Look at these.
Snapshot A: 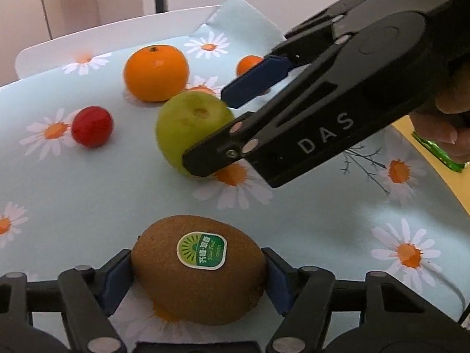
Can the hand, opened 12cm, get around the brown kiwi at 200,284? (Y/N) Y
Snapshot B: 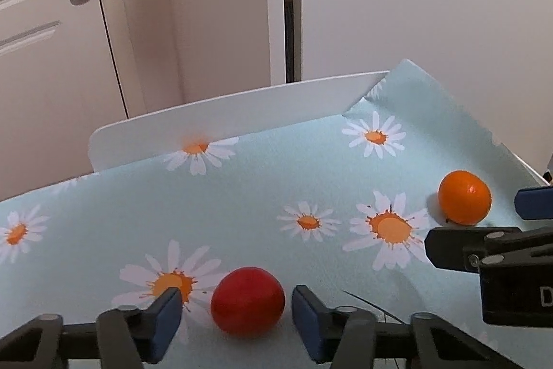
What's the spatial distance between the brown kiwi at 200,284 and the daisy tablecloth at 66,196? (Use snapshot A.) About 12.5cm, straight-line.
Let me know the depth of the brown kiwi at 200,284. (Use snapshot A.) Maybe 11.7cm.
